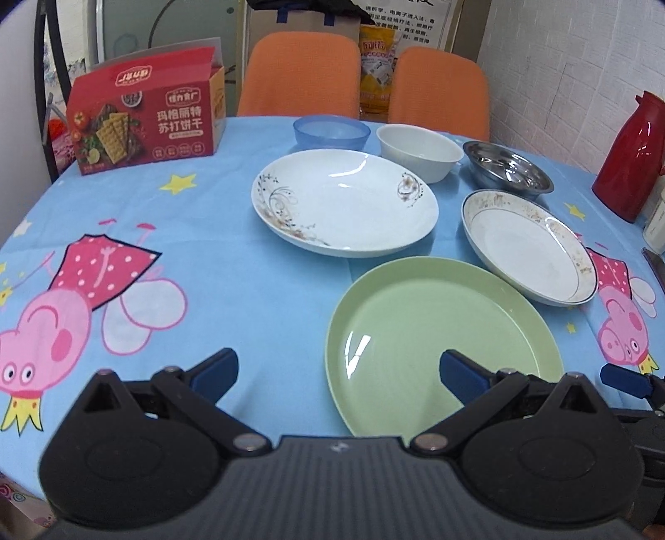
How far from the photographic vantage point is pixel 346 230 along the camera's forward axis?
28.8 cm

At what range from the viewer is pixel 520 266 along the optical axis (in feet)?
0.939

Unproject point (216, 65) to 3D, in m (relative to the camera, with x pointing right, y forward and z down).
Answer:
(-0.191, 0.359, -0.319)

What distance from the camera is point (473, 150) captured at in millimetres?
402

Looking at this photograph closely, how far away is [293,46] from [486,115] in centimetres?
68.3

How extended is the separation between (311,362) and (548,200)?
454mm

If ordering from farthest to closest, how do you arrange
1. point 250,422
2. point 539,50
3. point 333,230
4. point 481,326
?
1. point 539,50
2. point 333,230
3. point 481,326
4. point 250,422

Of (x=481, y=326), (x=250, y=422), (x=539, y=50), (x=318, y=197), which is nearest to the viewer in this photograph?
(x=250, y=422)

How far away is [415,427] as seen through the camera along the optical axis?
0.171 m

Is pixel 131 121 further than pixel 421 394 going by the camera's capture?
Yes

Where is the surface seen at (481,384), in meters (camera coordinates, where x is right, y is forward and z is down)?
(0.052, 0.103, 0.040)

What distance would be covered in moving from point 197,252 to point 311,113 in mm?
743

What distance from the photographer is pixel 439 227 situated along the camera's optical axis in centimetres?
31.3

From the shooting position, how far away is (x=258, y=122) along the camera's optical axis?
46.4cm

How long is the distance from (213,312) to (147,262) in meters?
0.089

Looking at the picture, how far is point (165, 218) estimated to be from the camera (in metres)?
0.275

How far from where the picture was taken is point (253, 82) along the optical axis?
772 millimetres

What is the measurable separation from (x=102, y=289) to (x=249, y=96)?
2.660 feet

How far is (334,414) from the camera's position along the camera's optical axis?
0.172 meters

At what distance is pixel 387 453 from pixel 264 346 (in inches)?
6.11

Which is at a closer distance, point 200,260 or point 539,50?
point 200,260

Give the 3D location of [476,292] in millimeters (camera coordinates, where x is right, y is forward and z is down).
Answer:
(113, 246, 13)

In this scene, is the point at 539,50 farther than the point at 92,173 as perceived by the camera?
Yes
